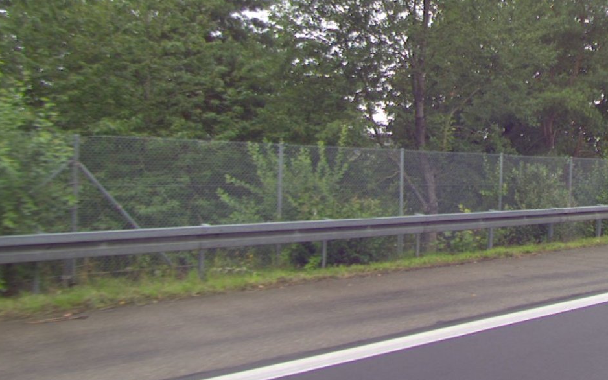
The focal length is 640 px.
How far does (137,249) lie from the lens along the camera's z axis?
8.49 meters

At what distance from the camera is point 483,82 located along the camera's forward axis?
20.6m

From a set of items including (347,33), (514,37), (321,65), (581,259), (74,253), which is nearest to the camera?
(74,253)

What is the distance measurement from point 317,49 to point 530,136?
9.75 m

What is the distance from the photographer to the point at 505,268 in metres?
9.89

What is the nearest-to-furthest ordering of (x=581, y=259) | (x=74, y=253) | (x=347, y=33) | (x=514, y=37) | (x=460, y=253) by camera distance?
(x=74, y=253), (x=581, y=259), (x=460, y=253), (x=347, y=33), (x=514, y=37)

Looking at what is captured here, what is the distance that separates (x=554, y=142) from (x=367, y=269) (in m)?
13.7

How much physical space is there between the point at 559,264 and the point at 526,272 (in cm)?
100

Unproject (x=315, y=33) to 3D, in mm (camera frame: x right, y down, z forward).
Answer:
(290, -3553, 15284)

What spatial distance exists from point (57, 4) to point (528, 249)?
10366 millimetres

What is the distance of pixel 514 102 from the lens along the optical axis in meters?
19.7

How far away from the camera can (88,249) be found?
820cm

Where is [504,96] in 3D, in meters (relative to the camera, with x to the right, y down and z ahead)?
(5.47, -2.45, 16.95)

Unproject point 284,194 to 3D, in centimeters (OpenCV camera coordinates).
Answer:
(-29, 7, 1097)

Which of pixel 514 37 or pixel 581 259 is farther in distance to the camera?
pixel 514 37

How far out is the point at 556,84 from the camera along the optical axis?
20.5 metres

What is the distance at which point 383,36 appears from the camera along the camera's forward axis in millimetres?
15166

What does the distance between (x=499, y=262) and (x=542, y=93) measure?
983 centimetres

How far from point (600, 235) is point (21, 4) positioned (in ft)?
43.8

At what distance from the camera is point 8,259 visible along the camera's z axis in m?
7.81

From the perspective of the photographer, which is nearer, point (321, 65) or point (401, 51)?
point (401, 51)

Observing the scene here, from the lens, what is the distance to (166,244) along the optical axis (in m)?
8.69

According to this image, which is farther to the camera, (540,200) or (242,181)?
(540,200)
